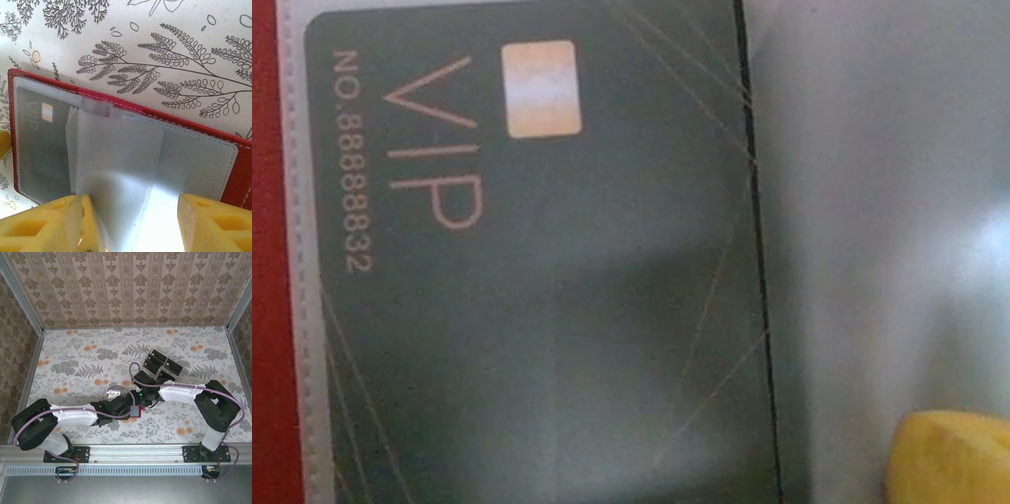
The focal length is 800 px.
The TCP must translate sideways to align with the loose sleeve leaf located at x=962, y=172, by 4.8 cm to the right.
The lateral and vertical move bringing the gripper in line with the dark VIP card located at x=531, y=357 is 0.2 cm to the left and 1.1 cm up.
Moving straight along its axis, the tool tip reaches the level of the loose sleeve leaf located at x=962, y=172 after 1.4 cm.
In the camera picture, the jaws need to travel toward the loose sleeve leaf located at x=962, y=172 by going up.
